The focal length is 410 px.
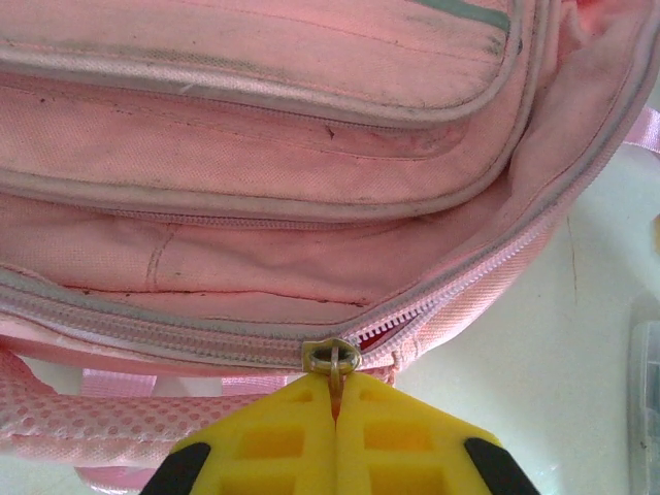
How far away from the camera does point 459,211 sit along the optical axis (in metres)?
0.158

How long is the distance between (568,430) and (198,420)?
19.0 cm

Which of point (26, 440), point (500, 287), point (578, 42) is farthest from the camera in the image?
point (578, 42)

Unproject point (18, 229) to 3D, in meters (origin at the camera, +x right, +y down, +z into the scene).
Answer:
(-0.101, -0.005, 0.130)

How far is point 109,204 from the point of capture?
0.422 feet

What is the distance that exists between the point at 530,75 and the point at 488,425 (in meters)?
0.159

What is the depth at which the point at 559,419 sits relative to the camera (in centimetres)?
20.4

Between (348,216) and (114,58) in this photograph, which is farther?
(348,216)

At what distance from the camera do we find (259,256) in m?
0.147

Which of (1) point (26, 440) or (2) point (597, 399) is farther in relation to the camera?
(2) point (597, 399)

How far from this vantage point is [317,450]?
0.205ft

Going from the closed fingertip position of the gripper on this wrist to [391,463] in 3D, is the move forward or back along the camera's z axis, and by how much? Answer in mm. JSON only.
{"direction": "back", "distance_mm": 34}

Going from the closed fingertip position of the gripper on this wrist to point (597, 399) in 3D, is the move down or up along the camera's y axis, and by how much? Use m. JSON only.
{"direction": "down", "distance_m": 0.046}

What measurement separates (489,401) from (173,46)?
0.648ft

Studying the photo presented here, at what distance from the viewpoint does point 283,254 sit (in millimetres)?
149

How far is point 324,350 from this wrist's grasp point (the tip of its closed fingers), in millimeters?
11

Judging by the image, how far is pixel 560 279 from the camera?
217 mm

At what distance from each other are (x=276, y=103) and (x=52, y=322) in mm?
85

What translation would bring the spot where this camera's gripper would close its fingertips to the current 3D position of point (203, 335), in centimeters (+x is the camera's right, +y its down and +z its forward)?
(-3.5, -1.1, 1.2)

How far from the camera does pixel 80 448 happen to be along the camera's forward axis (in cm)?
10.0

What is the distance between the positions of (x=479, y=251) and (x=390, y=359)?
0.128 feet

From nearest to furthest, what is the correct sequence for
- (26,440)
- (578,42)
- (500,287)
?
(26,440)
(500,287)
(578,42)

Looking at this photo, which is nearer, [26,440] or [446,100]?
[26,440]

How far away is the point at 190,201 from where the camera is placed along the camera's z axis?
13.0 cm

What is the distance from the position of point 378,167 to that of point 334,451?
0.336ft

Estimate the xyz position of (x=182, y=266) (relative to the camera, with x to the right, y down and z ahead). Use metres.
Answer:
(-0.051, 0.007, 0.138)

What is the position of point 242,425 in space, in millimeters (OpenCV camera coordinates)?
(-15, 31, 70)
